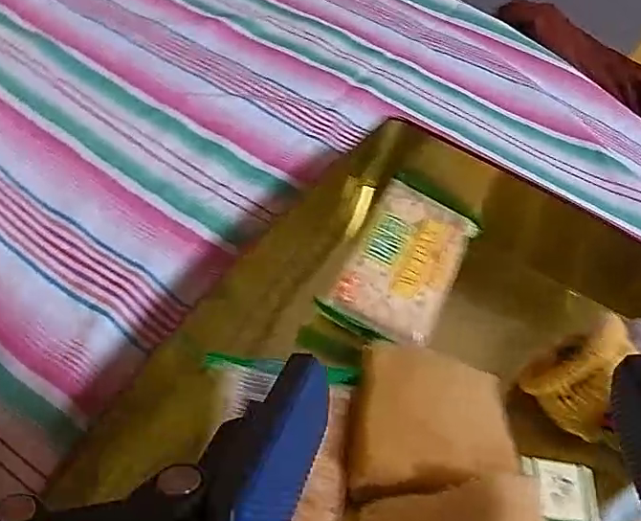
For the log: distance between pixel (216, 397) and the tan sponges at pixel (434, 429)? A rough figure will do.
They're about 8 centimetres apart.
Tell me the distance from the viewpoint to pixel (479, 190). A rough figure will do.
The depth is 31 centimetres.
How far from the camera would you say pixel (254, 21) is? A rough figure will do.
Roughly 43 centimetres.
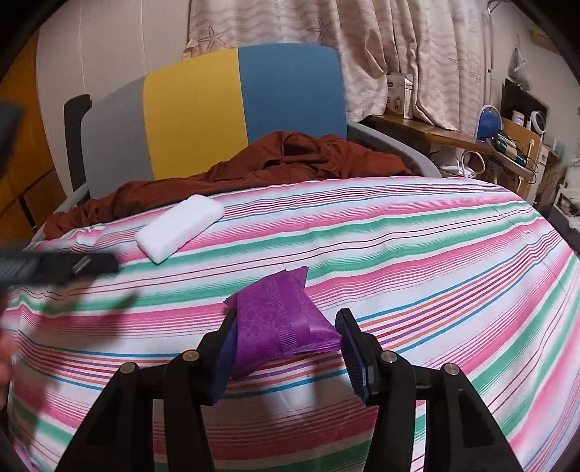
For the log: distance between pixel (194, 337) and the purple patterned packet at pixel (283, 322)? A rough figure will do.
They're about 8 centimetres apart.
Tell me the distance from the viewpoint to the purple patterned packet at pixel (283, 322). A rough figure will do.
The depth is 10 centimetres.
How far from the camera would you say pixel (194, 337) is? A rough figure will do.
Roughly 14 centimetres.
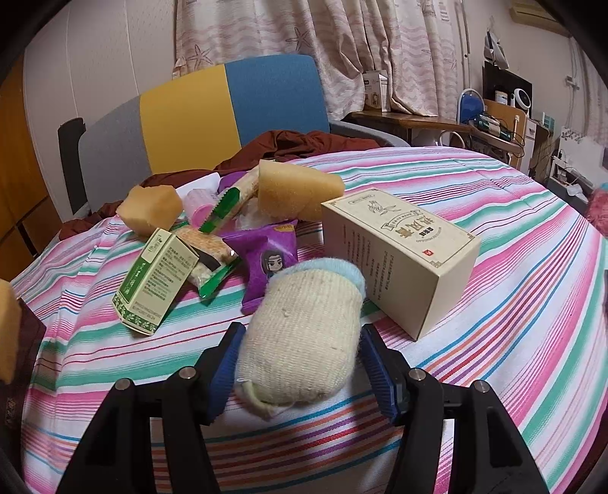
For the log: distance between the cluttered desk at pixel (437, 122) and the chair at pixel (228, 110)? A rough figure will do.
They're about 86 centimetres apart.
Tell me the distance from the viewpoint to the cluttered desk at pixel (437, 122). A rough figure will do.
The depth is 74 centimetres.
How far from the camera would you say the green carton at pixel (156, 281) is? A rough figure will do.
Roughly 14 centimetres.
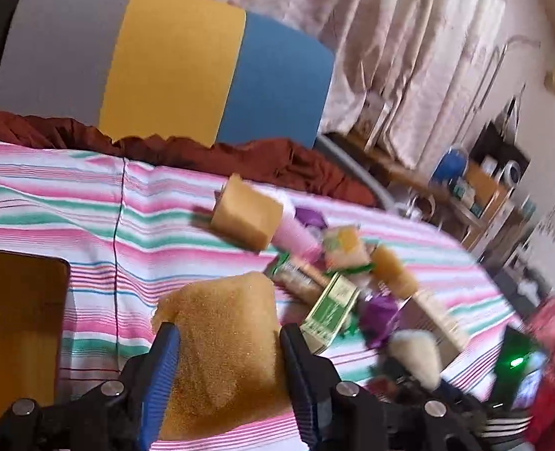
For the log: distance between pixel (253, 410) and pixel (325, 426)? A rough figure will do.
They're about 4 centimetres apart.
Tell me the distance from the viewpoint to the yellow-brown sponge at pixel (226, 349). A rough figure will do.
The depth is 11 centimetres.
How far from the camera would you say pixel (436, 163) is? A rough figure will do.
Roughly 172 centimetres.
